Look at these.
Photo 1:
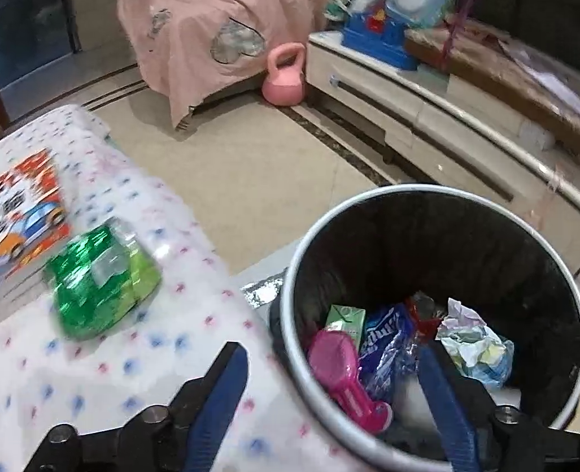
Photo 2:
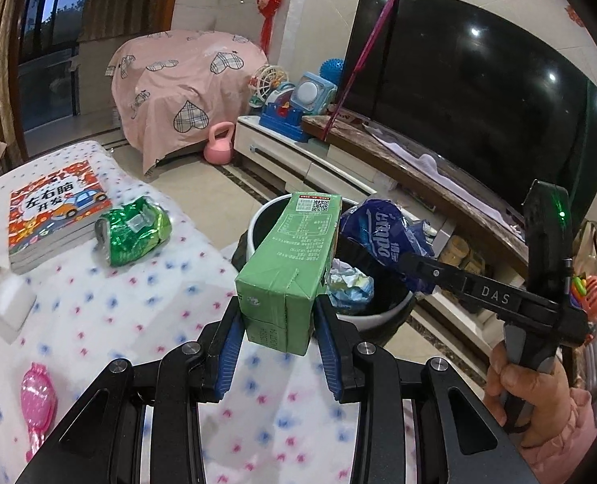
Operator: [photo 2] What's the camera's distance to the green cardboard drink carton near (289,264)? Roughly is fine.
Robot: That's 4 in.
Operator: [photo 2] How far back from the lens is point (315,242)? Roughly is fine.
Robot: I'd say 5 in.
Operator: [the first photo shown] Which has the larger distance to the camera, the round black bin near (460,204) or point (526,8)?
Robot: Point (526,8) is further.
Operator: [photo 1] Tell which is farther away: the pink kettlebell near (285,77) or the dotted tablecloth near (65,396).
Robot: The pink kettlebell is the farther one.
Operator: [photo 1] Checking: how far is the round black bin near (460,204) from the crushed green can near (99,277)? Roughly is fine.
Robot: That's roughly 10 in.
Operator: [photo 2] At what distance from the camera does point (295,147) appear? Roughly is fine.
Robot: About 42 in.
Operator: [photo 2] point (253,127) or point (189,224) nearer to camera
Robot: Point (189,224), by the look of it.
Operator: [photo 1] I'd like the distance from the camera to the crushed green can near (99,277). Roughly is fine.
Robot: The crushed green can near (99,277) sits about 8 in away.
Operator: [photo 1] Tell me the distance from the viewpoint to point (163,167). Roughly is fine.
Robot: Roughly 45 in.
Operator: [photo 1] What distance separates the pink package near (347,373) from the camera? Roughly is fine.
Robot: Approximately 9 in.
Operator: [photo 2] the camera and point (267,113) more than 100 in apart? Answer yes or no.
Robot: No.
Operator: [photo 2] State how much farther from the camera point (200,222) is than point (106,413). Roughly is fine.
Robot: 38 in, approximately.
